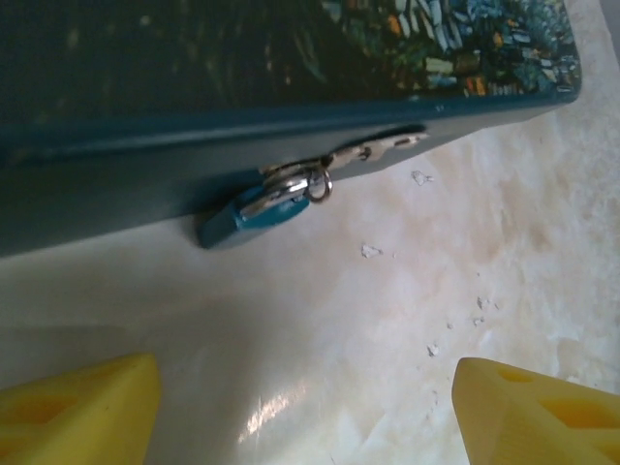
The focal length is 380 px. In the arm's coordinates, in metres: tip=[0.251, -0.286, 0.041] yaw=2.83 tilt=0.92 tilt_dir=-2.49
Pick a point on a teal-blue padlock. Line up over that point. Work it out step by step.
Teal-blue padlock: pixel (254, 215)
Spot straight below the gripper: (250, 366)
Error right in the picture ≈ -0.018 m
Error up in the picture ≈ 0.036 m
Picture right, in the arm's axes = (cos(yaw), sin(yaw)) = (cos(2.83), sin(2.83)) = (-0.952, 0.307)
Picture up, in the arm's axes = (-sin(yaw), cos(yaw)) = (-0.307, -0.952)
Move = error right * picture right + error up * picture up = -0.018 * (-0.952, 0.307) + 0.036 * (-0.307, -0.952) = (0.006, -0.040) m
Goal = tip + move = (0.251, -0.286) + (0.006, -0.040) = (0.257, -0.326) m
Distance to move = sqrt(0.006^2 + (-0.040)^2) = 0.040 m
Lined up already (within 0.02 m)? 0.040 >= 0.02, so no
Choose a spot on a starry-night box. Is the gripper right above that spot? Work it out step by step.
Starry-night box: pixel (194, 57)
Spot straight below the gripper: (250, 366)
Error right in the picture ≈ -0.050 m
Error up in the picture ≈ 0.037 m
Picture right, in the arm's axes = (cos(yaw), sin(yaw)) = (cos(2.83), sin(2.83)) = (-0.952, 0.307)
Picture up, in the arm's axes = (-sin(yaw), cos(yaw)) = (-0.307, -0.952)
Move = error right * picture right + error up * picture up = -0.050 * (-0.952, 0.307) + 0.037 * (-0.307, -0.952) = (0.036, -0.051) m
Goal = tip + move = (0.251, -0.286) + (0.036, -0.051) = (0.287, -0.337) m
Distance to move = sqrt(0.036^2 + (-0.051)^2) = 0.062 m
Lined up (within 0.02 m)? 0.062 >= 0.02, so no
